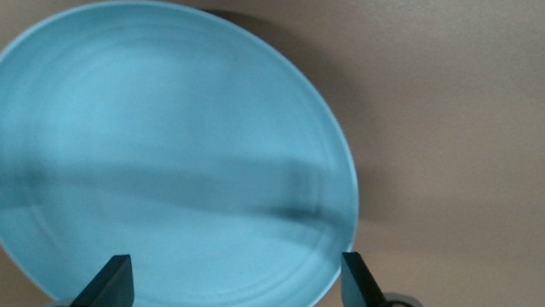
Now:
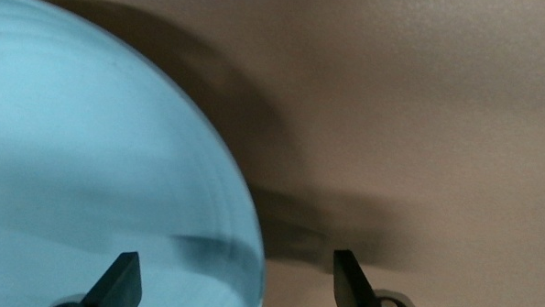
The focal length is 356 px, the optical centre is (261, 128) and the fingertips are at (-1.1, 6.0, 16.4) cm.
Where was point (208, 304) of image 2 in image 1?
[292, 260]
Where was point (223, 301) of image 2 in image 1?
[306, 257]
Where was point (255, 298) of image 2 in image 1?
[337, 251]
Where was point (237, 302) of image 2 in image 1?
[318, 257]
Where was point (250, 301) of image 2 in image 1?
[332, 254]
